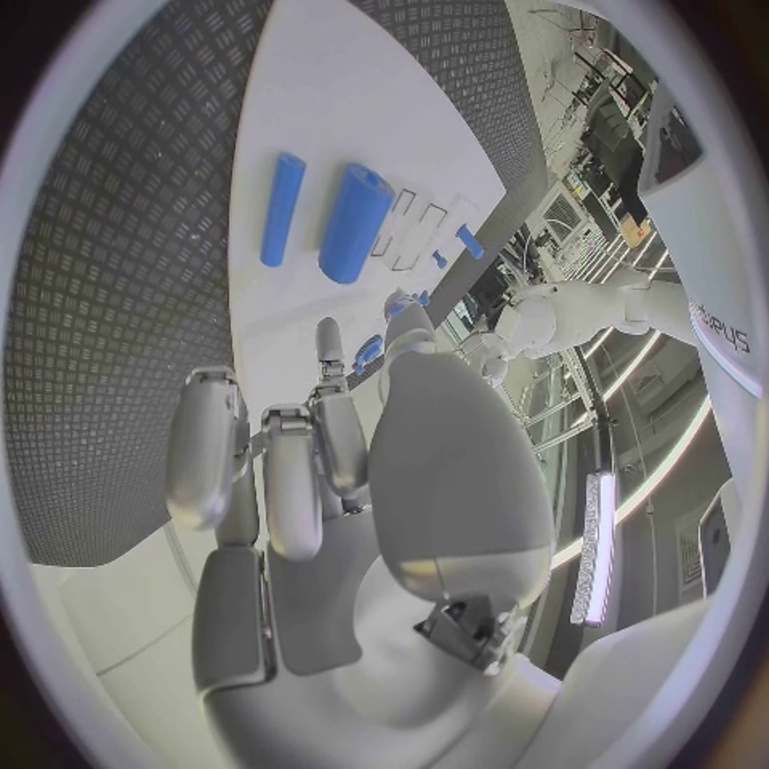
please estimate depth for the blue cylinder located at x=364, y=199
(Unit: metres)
approx. 0.103 m

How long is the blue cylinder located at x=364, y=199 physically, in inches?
approx. 2.4 in

